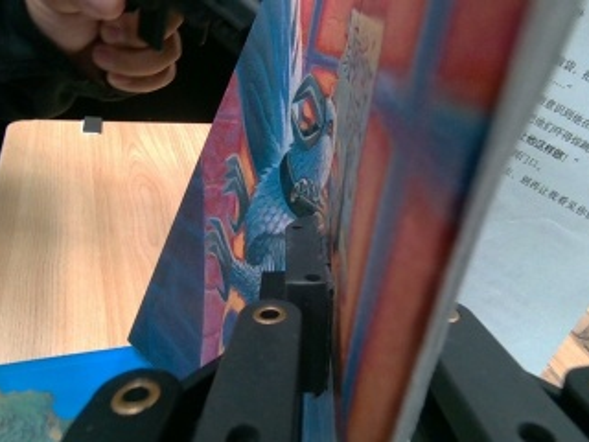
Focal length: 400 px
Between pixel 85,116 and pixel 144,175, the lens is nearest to pixel 144,175.
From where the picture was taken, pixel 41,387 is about 8 inches away.
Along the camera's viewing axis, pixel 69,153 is 17 inches out.
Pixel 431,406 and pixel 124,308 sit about 10 inches from each other.
